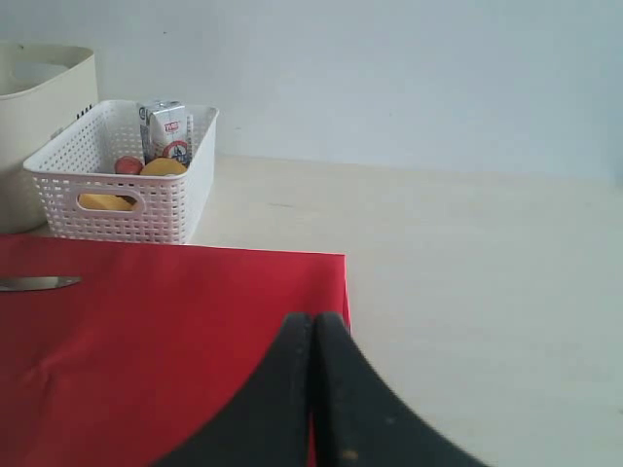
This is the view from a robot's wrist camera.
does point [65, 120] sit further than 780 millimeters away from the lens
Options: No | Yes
No
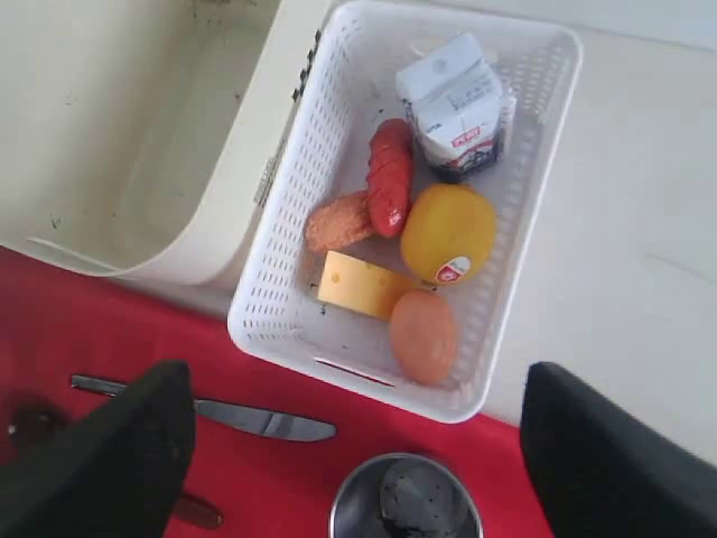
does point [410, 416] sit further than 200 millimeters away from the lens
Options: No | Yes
Yes
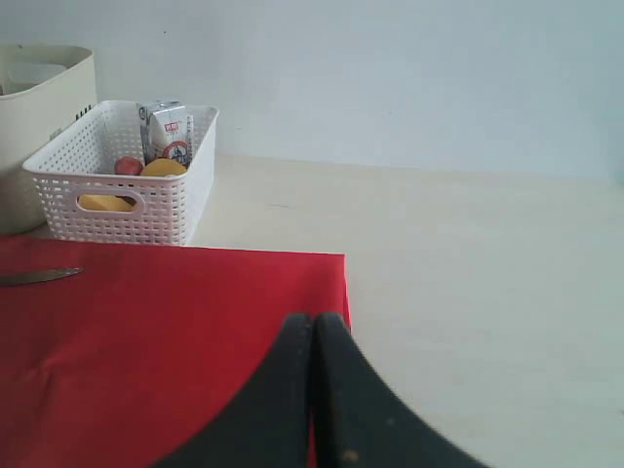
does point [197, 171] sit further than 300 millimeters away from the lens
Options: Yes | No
Yes
